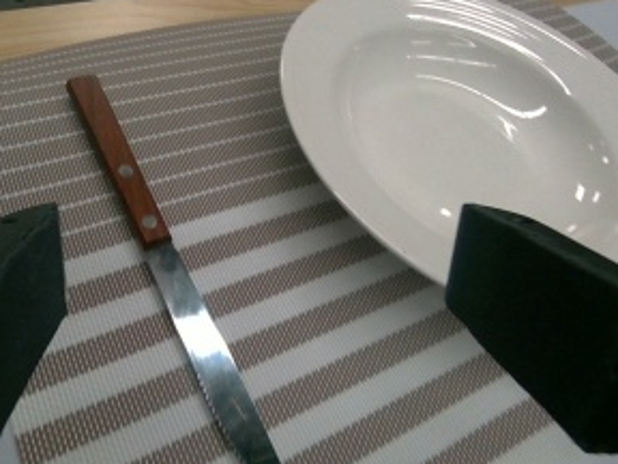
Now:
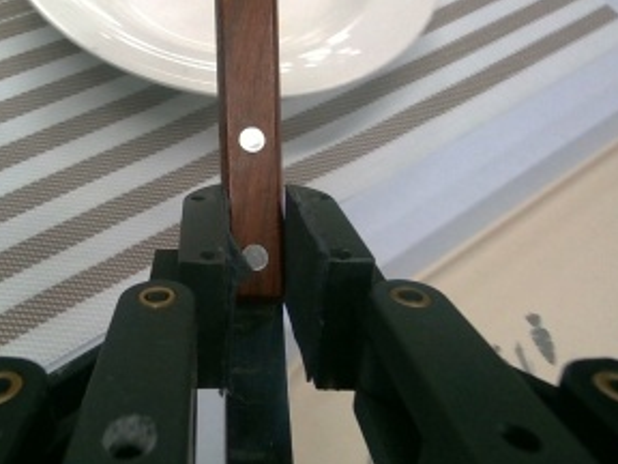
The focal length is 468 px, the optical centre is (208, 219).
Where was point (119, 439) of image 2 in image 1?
on the gripper
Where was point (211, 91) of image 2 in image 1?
hidden
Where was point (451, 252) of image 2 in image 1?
out of view
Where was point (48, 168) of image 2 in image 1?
[317, 357]
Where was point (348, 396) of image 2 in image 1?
out of view
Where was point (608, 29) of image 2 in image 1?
out of view
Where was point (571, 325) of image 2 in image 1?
out of view
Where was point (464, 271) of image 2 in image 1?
out of view
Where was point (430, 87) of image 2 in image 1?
out of view
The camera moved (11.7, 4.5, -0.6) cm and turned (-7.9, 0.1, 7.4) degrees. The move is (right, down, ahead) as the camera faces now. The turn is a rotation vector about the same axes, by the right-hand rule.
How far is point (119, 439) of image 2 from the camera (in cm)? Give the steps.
Match in image 1: it moves with the camera, so can't triangulate
Depth ≈ 4.9 cm
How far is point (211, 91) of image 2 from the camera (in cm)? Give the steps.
Match in image 1: hidden, so can't triangulate
Depth ≈ 18.2 cm
